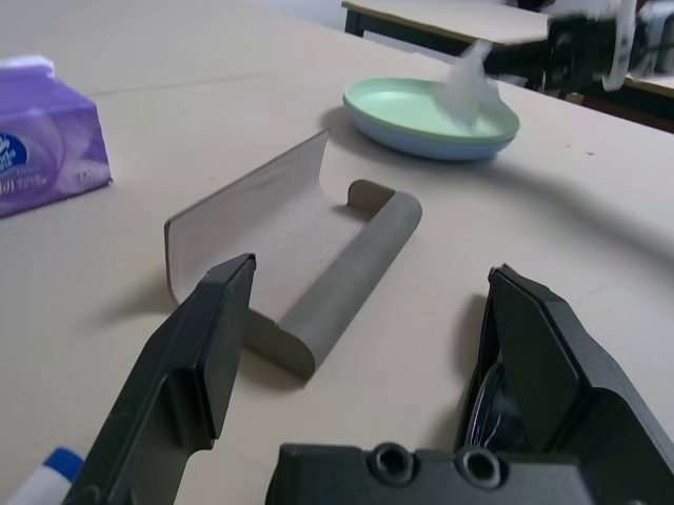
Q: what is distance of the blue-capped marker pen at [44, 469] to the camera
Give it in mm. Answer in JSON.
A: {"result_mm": 138}
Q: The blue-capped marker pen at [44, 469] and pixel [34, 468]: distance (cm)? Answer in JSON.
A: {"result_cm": 1.8}
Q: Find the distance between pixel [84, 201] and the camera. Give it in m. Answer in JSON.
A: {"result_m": 0.282}
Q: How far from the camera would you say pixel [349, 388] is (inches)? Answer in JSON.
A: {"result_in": 7.7}
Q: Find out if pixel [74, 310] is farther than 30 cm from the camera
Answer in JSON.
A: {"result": false}
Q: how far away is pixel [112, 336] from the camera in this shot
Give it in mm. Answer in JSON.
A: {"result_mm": 199}
